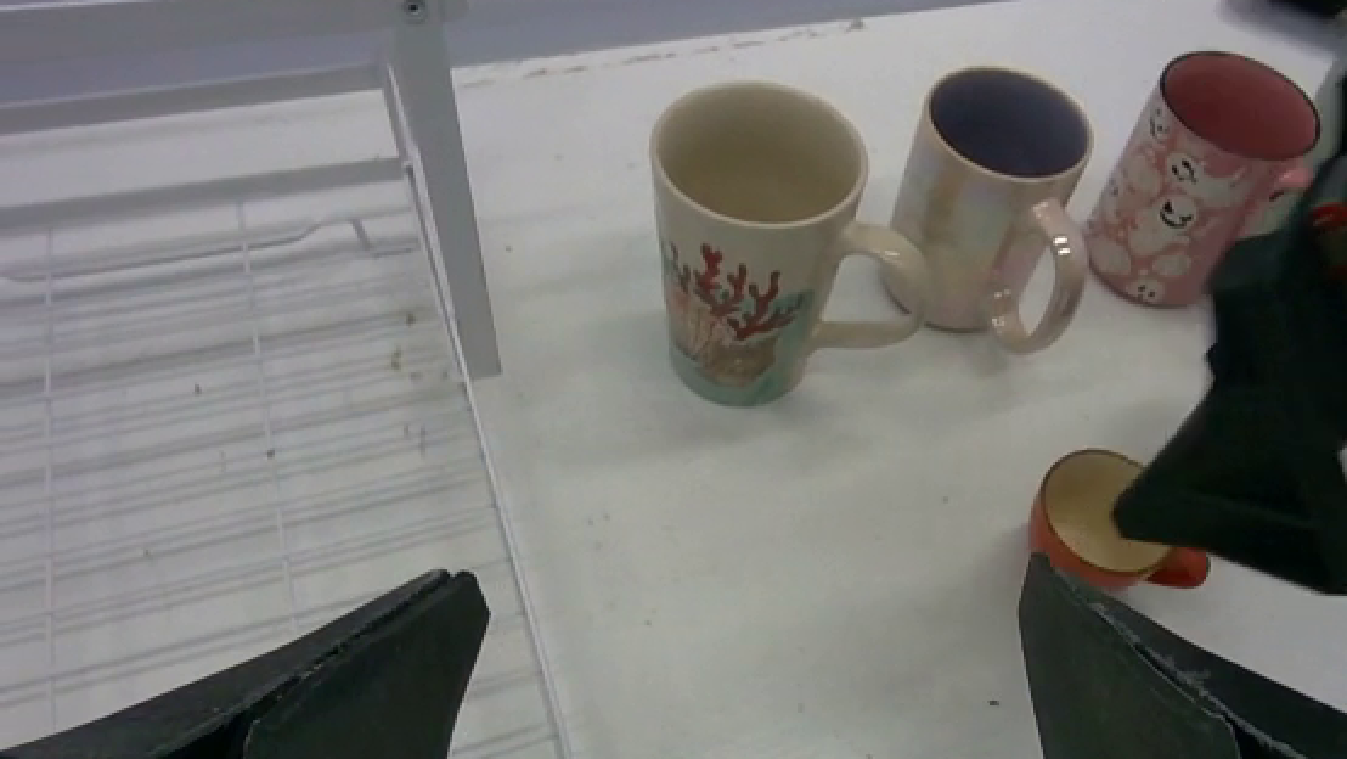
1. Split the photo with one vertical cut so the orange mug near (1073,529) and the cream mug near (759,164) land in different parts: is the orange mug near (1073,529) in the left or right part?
Right
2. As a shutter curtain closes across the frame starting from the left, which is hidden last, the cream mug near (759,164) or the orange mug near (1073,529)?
The orange mug
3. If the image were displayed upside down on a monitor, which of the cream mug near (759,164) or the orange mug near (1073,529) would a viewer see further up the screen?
The orange mug
